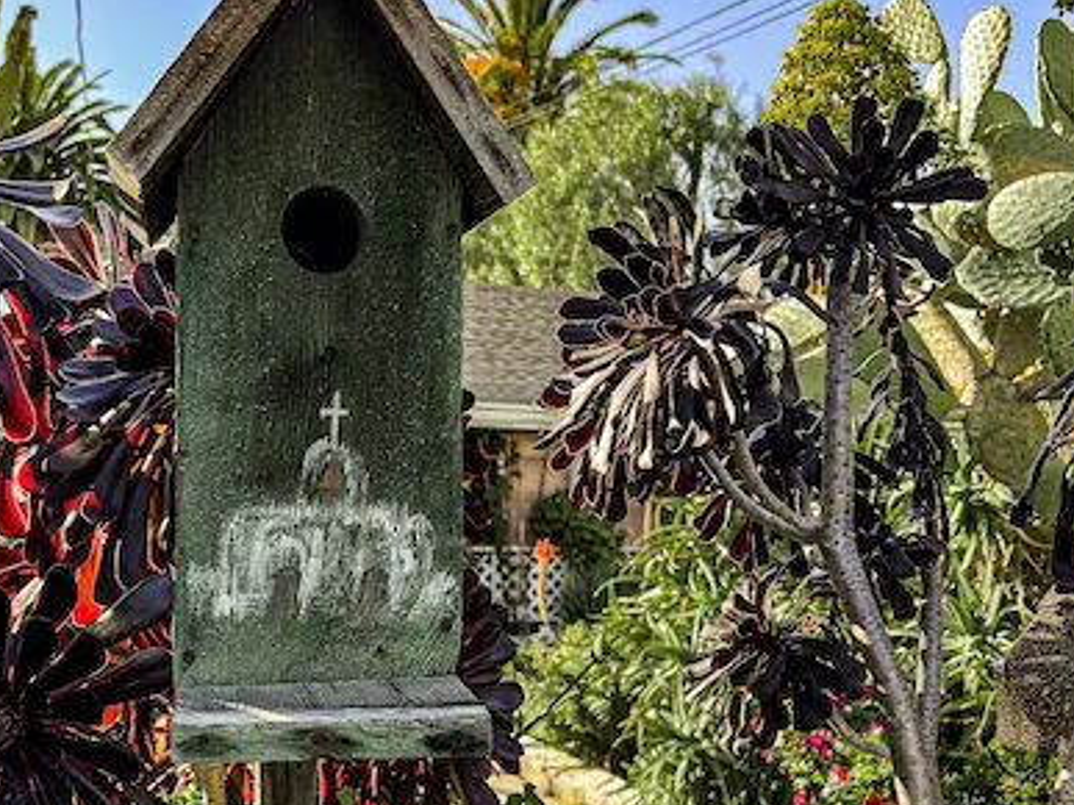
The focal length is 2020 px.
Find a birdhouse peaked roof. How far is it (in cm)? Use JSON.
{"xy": [259, 18], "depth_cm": 102.5}
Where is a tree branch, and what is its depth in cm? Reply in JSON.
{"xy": [867, 609], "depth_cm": 138.4}
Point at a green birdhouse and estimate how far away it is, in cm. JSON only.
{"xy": [320, 351], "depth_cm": 108.7}
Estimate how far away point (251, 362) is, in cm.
107.5
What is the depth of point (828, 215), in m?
1.338
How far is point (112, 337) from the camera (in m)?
1.139
